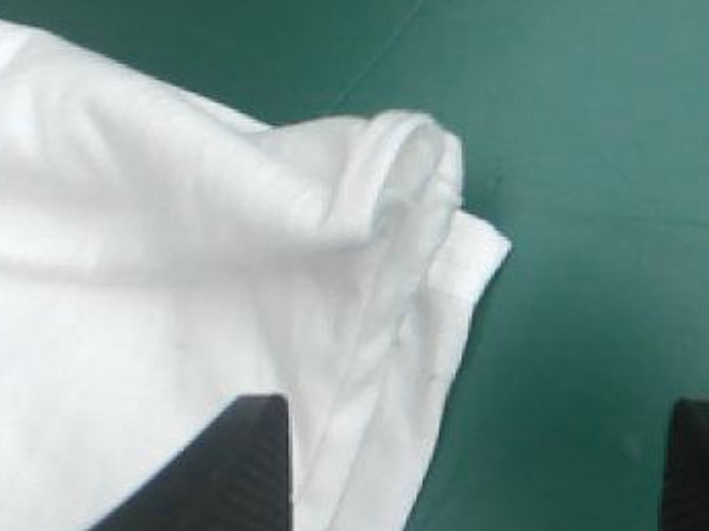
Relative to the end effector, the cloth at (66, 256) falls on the left.
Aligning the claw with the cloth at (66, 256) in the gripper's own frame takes 3.8 inches left and 0.9 inches down.
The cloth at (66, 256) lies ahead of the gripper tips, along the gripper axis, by 4.7 inches.
